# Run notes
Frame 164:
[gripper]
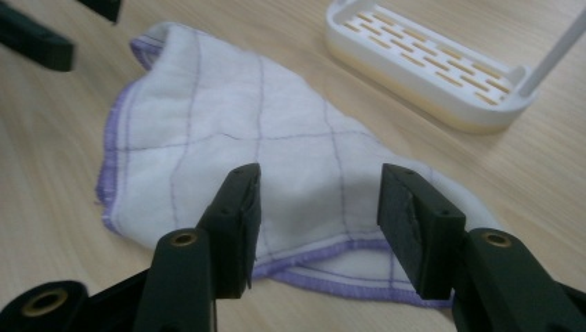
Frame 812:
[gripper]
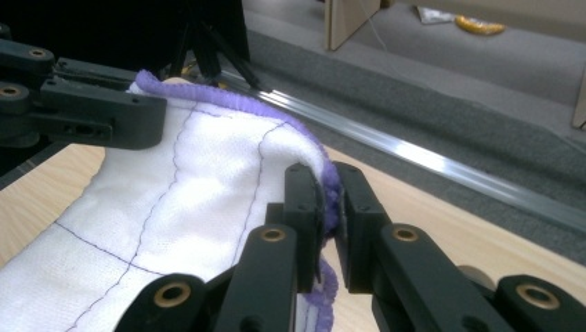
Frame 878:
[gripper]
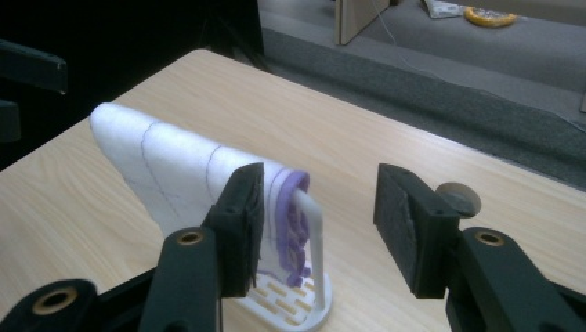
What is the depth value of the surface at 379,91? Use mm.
1437 mm

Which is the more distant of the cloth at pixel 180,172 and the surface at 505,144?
The surface at 505,144

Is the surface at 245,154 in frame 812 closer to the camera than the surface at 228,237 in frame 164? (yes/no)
No

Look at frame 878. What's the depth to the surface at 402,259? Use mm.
83 mm

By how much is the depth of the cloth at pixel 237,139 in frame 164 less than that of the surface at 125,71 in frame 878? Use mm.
1007 mm

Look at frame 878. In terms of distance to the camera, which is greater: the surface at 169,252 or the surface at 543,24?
The surface at 543,24

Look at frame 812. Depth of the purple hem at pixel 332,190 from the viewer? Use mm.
98 mm

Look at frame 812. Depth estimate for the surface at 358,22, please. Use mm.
1711 mm

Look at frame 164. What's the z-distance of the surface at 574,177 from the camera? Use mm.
190 mm

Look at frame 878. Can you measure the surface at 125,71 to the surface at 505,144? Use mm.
1527 mm

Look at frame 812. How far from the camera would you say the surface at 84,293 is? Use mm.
97 mm

